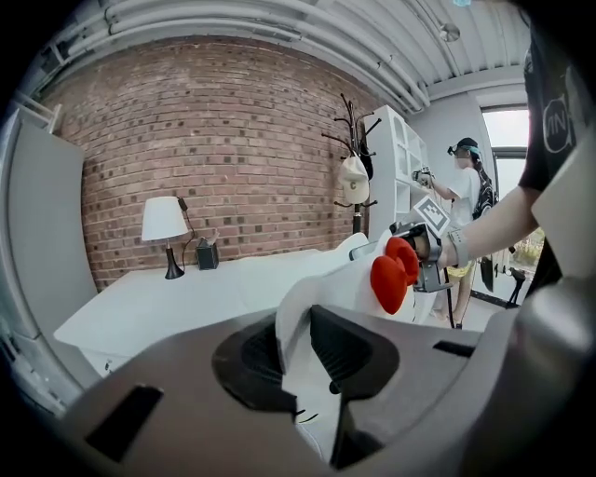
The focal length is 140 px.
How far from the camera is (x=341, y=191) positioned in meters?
1.088

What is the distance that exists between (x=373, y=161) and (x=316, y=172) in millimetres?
555

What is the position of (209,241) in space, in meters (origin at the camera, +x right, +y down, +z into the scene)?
(-0.445, 0.018, 0.631)

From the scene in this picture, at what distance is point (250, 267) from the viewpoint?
2.284ft

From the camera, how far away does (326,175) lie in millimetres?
1002

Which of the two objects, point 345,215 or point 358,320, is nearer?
point 358,320

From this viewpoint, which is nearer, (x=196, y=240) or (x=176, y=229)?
(x=176, y=229)

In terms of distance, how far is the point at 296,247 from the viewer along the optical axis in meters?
0.986

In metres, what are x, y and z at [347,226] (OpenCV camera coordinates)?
(0.417, -0.098, 1.179)

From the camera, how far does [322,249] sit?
1092 mm

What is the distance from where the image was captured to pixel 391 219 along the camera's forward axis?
3.262 ft

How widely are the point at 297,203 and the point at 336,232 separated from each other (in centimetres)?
41.7

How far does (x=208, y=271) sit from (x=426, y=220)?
2.684 feet

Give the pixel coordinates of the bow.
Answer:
(391, 275)

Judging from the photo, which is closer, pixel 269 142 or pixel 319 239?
pixel 269 142

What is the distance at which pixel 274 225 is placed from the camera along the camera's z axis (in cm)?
88.9

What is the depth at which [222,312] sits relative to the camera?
36.2 centimetres

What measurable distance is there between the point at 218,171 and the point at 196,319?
72.8 cm
